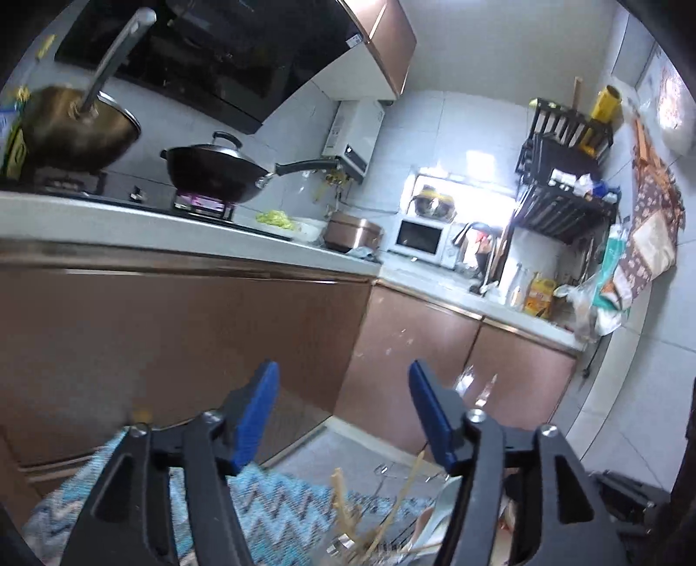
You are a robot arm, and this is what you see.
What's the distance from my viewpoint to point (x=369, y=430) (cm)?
Approximately 107.7 cm
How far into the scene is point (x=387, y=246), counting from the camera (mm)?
Approximately 1593 mm
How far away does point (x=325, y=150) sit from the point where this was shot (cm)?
Approximately 131.2 cm
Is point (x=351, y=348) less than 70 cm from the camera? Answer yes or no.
No
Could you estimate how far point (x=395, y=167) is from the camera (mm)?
Approximately 1579 mm
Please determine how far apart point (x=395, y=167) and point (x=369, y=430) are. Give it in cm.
Approximately 153.1 cm
